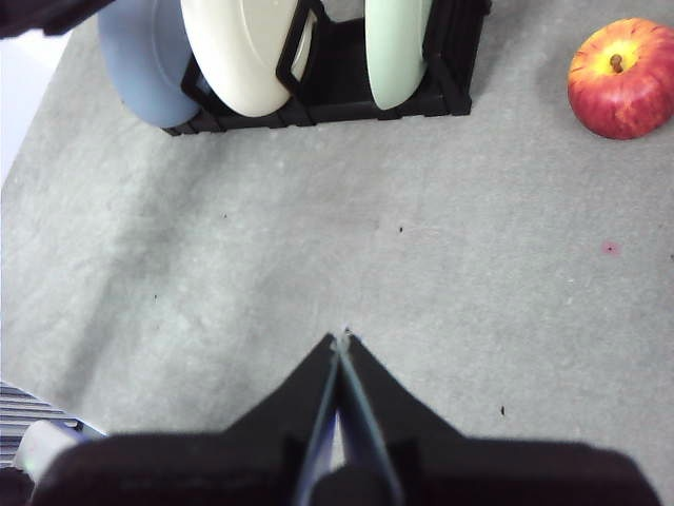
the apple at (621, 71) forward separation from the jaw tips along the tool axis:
22 centimeters
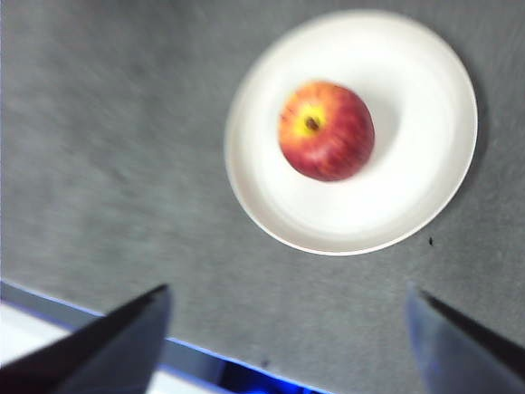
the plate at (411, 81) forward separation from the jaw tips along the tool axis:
25 centimeters
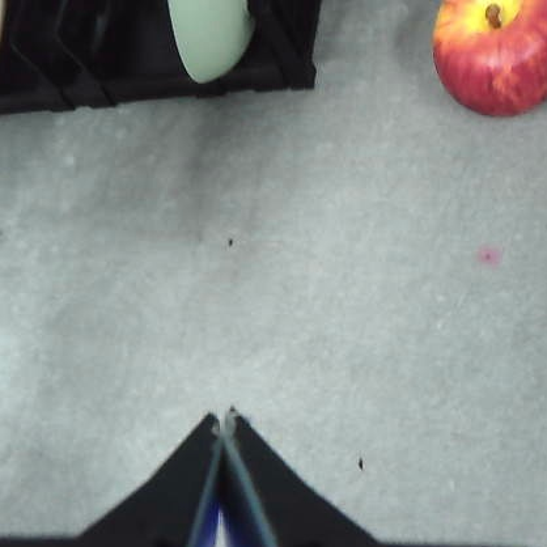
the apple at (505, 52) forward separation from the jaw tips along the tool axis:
21 centimeters
